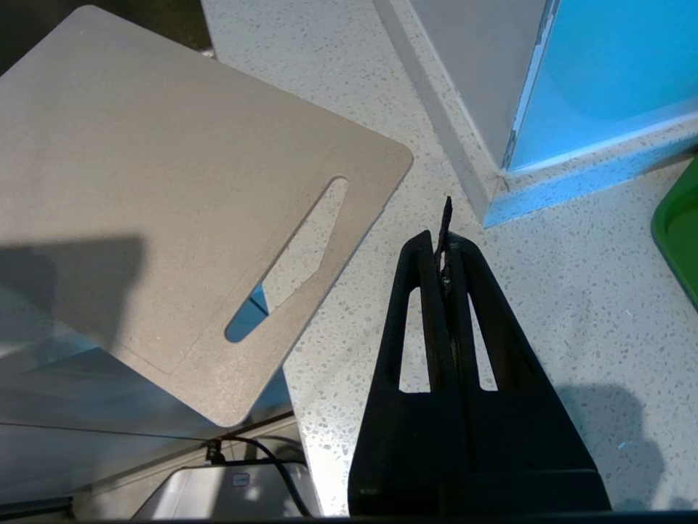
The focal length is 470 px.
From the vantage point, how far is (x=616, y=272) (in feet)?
1.089

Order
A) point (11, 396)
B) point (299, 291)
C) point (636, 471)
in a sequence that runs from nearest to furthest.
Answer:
point (636, 471) < point (299, 291) < point (11, 396)

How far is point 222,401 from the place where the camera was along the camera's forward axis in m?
0.338

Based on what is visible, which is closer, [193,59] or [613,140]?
[613,140]

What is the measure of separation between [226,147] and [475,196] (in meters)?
0.222

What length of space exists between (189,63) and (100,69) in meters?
0.087

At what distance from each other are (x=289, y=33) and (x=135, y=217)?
0.232 metres

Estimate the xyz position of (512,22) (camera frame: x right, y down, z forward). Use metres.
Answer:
(0.079, -0.116, 0.217)

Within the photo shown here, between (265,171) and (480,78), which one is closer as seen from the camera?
(480,78)

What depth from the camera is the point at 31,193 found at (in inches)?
16.81

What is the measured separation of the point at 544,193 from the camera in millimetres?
333

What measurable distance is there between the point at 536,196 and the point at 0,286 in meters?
0.426

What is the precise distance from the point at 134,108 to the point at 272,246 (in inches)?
7.97

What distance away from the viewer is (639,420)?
0.957 feet

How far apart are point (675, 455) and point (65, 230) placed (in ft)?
1.604

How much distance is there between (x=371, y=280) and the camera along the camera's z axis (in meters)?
0.358

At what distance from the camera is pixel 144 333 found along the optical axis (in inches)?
14.34

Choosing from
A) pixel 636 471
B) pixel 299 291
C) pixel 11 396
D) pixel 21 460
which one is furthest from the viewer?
pixel 21 460

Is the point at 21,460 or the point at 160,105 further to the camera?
the point at 21,460

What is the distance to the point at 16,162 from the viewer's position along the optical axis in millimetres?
443

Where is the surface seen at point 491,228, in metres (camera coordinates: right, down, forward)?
(0.113, -0.026, 0.359)

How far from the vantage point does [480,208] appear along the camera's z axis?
0.345m

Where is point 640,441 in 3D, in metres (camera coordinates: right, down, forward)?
(0.192, 0.119, 0.287)
